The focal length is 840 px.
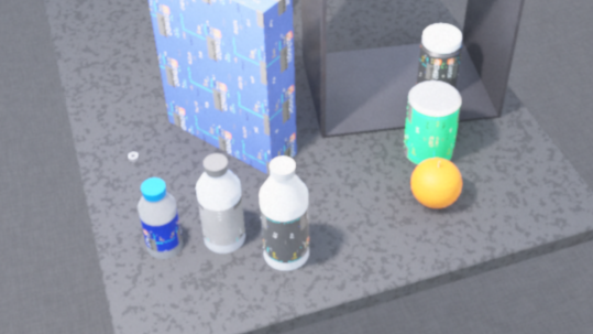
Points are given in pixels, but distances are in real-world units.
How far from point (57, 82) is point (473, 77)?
1653 mm

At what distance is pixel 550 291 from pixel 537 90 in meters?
0.77

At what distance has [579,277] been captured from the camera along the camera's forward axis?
6.834ft

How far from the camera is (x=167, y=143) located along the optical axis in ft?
4.24

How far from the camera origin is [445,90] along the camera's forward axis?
1.20 m

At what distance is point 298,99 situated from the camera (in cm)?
135.8

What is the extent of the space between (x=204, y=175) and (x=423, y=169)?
1.004ft

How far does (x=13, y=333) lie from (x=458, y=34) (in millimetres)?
1311

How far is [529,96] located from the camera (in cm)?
256.7

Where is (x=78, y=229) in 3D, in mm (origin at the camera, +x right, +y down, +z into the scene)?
(-573, 165, 2228)

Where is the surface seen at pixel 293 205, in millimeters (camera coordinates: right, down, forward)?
(-4, 47, 1034)

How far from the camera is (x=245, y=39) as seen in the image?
1082 millimetres

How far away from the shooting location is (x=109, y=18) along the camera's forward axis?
60.04 inches

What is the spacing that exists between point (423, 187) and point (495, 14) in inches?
12.31

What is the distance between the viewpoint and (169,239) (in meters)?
1.11

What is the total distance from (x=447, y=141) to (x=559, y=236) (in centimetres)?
20.5

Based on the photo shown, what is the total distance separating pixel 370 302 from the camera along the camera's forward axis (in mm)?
1099

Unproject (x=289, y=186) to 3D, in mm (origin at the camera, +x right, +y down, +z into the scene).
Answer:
(-8, 24, 1026)
